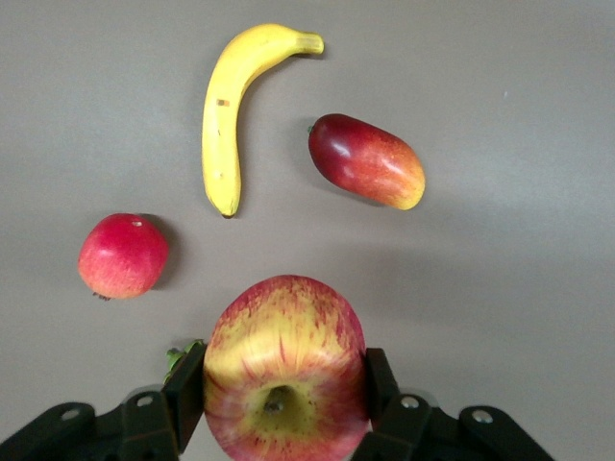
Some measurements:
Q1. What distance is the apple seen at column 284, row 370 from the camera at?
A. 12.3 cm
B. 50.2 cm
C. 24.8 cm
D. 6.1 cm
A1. A.

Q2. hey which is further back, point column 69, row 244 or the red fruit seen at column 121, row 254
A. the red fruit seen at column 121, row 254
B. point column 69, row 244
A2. B.

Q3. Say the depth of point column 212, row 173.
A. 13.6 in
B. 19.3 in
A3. A.

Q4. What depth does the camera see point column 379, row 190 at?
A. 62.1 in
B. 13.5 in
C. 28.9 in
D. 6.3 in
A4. B.

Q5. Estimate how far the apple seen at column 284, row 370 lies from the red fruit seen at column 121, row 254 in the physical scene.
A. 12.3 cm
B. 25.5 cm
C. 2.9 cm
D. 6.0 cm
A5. B.

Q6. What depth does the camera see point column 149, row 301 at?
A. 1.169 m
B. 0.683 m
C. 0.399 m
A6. C.

